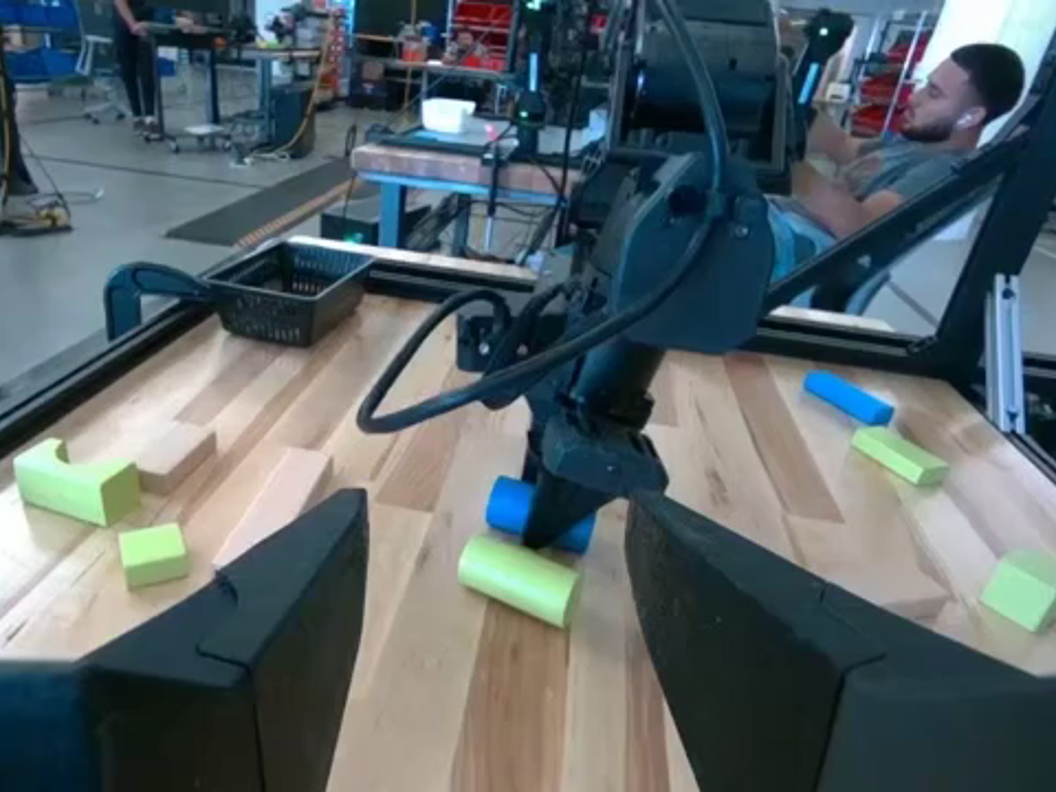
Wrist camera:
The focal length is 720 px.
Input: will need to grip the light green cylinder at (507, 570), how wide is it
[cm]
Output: 2.8 centimetres
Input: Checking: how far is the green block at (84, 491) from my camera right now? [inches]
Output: 15.6 inches
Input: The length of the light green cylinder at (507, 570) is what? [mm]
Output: 64 millimetres
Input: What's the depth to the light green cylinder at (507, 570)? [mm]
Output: 372 millimetres
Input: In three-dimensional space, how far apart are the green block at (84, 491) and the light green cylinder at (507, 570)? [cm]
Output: 23.8 centimetres
